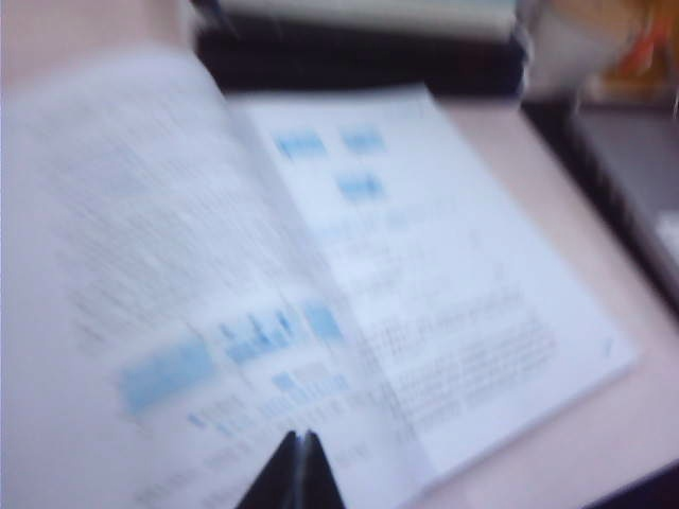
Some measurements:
Gripper aimed at the book at pixel (x=237, y=270), within 0.8 inches? No.
Report the depth value at the book at pixel (x=237, y=270). 8 inches.
